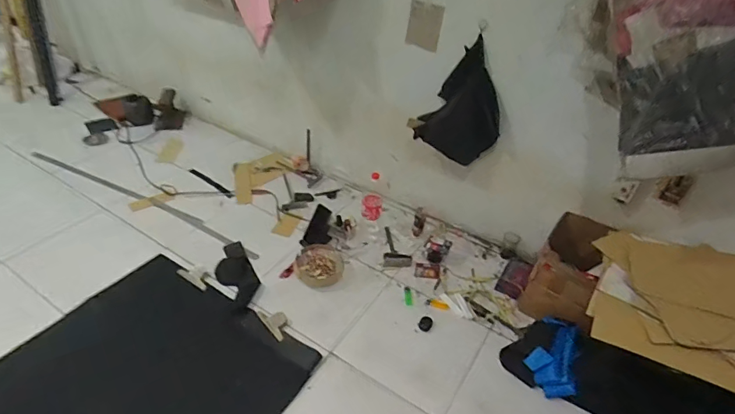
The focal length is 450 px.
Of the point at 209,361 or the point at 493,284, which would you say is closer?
the point at 209,361

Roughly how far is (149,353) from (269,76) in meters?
1.15

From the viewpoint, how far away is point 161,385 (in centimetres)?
139.9

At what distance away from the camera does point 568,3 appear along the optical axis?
118.5cm

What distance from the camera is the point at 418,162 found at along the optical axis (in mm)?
1808

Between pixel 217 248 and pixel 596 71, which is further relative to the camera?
pixel 217 248

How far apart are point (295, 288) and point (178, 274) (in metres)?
0.42

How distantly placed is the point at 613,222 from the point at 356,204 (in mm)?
1012

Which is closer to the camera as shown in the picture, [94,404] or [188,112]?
[94,404]

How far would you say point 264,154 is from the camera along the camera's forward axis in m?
2.15

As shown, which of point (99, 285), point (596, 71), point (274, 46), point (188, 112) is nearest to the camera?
point (596, 71)

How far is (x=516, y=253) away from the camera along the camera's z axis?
5.627 ft

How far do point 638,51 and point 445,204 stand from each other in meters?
0.97

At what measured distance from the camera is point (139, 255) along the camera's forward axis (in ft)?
5.42

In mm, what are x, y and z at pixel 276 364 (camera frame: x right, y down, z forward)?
(-284, 488, 1400)

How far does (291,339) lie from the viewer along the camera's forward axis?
56.54 inches

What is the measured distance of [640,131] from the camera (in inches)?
41.17

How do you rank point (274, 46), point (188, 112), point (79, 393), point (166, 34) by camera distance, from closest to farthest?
point (79, 393) < point (274, 46) < point (166, 34) < point (188, 112)

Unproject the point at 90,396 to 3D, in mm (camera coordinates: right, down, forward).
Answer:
(-827, 566, 1344)

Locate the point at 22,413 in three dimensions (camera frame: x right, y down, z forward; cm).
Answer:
(-97.1, 57.9, 126.6)

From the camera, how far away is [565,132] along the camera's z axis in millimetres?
1399

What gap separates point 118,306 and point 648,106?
5.350 ft

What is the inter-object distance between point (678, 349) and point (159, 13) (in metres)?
2.27
